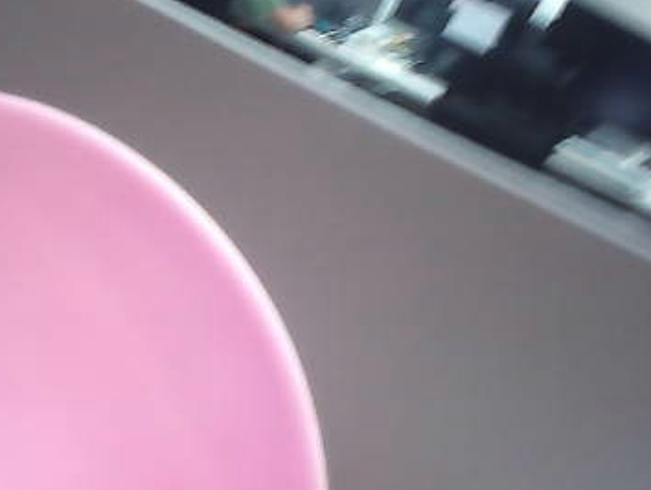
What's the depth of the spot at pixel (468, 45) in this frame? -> approximately 353.9 centimetres
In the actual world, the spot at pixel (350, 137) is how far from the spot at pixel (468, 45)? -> approximately 313.6 centimetres
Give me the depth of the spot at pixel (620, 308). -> approximately 58.9 centimetres
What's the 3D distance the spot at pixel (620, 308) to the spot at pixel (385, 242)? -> approximately 16.7 centimetres
